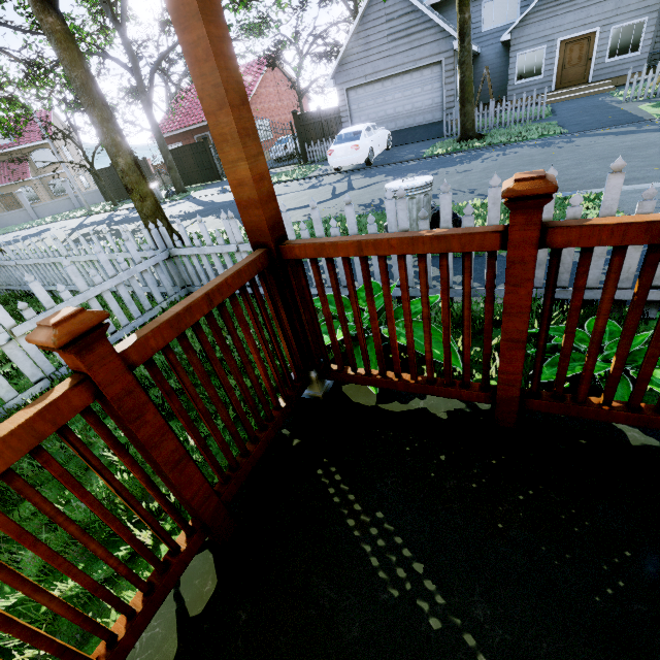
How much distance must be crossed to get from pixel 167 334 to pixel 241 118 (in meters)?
0.88

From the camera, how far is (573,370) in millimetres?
1760

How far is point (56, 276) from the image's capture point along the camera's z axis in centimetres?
642

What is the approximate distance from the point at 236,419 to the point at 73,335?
1870 mm

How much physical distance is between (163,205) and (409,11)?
1524cm

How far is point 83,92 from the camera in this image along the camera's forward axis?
6613 millimetres

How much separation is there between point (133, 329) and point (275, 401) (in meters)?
3.40

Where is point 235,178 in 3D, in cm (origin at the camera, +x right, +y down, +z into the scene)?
(-40, -63, 138)

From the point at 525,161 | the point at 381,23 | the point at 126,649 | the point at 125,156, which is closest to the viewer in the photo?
the point at 126,649

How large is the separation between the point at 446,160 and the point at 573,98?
1137 centimetres

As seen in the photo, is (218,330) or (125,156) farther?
(125,156)

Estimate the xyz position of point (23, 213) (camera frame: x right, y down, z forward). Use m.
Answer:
(-27.57, -10.43, 29.66)

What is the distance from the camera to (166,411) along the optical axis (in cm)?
266

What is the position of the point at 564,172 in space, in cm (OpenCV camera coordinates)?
(497, -333, 699)

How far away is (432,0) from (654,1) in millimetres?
10906

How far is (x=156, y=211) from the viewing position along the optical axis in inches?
317

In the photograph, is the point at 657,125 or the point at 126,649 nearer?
the point at 126,649

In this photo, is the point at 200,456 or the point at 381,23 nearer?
the point at 200,456

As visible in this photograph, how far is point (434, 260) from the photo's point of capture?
4.42 m

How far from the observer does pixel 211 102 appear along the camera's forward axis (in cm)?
124

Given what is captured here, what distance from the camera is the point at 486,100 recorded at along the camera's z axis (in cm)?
2175

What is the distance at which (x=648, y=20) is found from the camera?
1544cm

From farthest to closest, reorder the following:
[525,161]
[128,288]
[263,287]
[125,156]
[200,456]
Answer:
1. [525,161]
2. [125,156]
3. [128,288]
4. [200,456]
5. [263,287]
